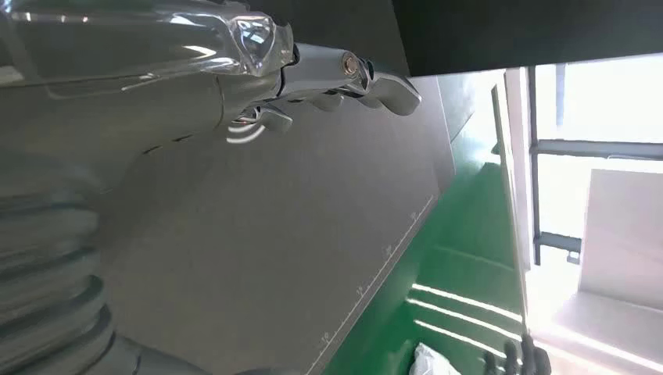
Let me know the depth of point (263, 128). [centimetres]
It's 21.3 cm away.
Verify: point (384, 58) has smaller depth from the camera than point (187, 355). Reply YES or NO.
NO
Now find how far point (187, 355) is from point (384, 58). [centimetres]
About 27.3 cm, straight-line.
